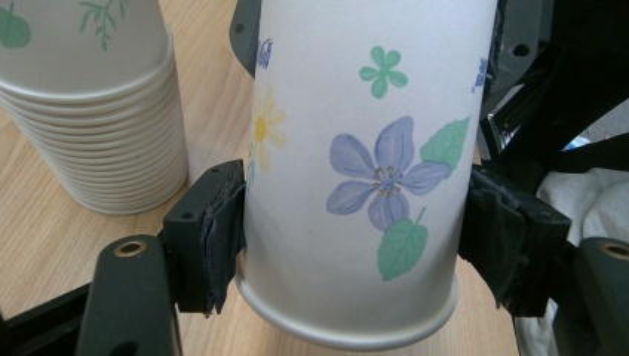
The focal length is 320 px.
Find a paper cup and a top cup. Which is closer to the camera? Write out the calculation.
Paper cup: pixel (370, 70), depth ≈ 6.2 cm
Top cup: pixel (83, 48), depth ≈ 10.7 cm
Comparison: 6.2 < 10.7
Closer to the camera: paper cup
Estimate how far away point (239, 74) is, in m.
0.281
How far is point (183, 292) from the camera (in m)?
0.073
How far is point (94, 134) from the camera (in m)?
0.135
